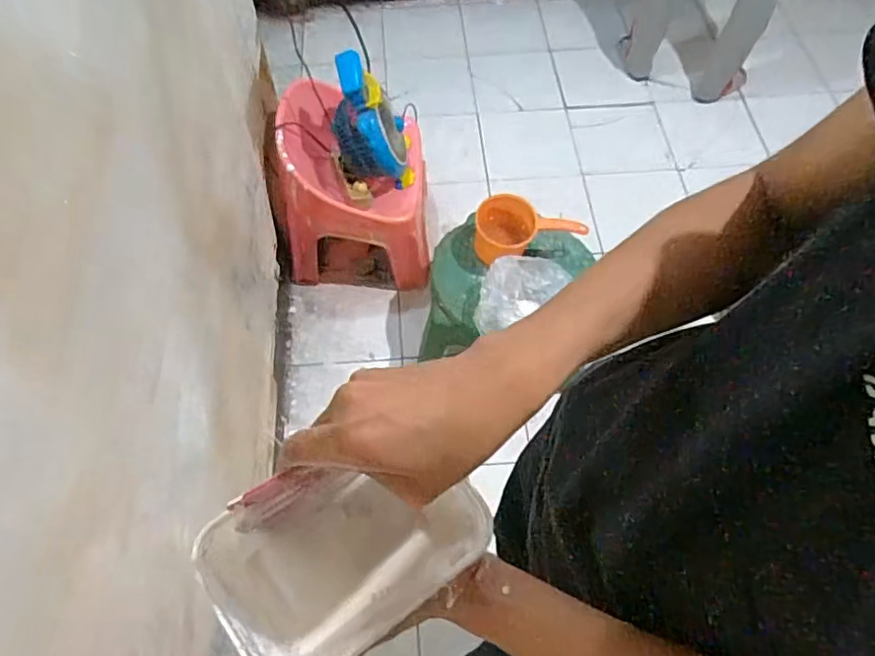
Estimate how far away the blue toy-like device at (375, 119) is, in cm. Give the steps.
Edges: (353, 49), (376, 180)
Physical size ≈ 30.4 cm
Size in pixels = √((376 - 353)² + (180 - 49)²) = 133 px
Focal length ≈ 580 px
Distance = focal length × physical size / size in pixels = 580 × 30.4 / 133 = 132.6 cm
